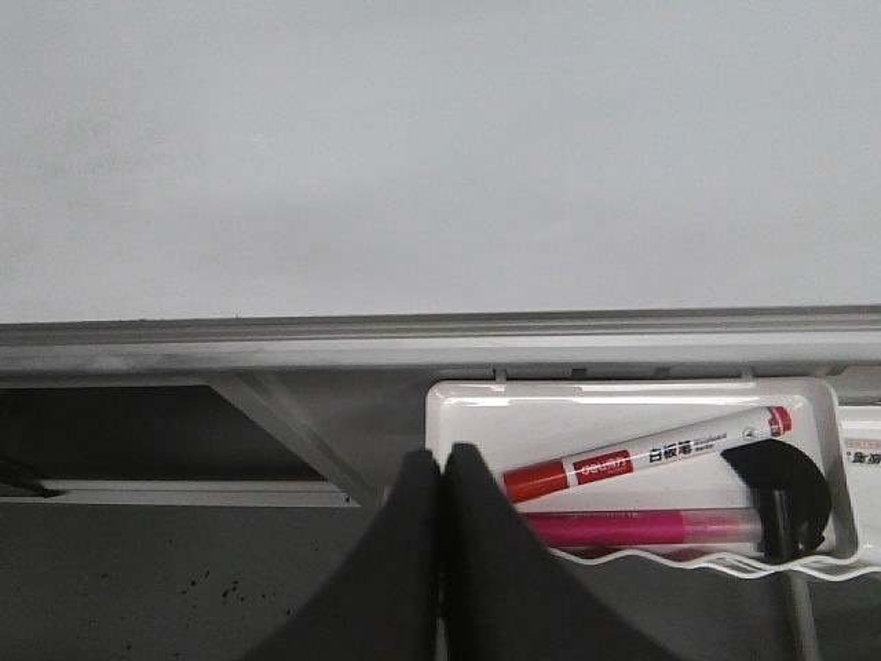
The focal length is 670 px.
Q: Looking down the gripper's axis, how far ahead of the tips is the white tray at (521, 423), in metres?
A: around 0.21 metres
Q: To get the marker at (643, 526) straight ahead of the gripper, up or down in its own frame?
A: down
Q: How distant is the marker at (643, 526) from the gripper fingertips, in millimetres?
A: around 236 millimetres
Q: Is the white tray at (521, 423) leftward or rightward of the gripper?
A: right
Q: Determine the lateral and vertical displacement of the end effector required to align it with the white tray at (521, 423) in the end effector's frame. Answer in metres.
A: right: 0.04 metres, then down: 0.11 metres
